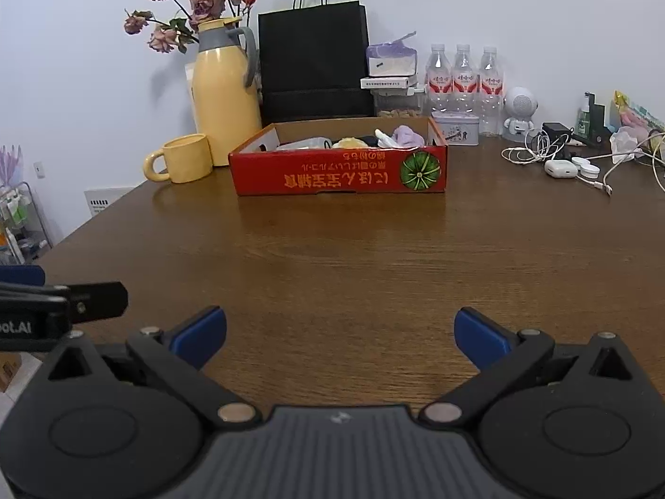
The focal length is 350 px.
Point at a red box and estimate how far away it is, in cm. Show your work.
Location: (260, 170)
Edge pixels: (229, 157), (447, 154)
Size in pixels = sqrt((447 - 229)^2 + (157 - 154)^2) = 218 px
Actual size: about 31.5 cm
Distance from the camera = focal length * actual size / size in pixels = 350 * 31.5 / 218 = 50.6 cm
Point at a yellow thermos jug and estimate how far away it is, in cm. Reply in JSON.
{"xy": [226, 102], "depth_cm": 63.3}
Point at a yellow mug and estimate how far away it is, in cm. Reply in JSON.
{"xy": [187, 155], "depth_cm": 61.1}
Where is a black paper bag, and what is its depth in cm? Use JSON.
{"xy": [312, 48], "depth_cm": 70.5}
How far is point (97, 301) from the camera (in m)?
0.137
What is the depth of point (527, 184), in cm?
50.4
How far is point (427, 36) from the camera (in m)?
0.729
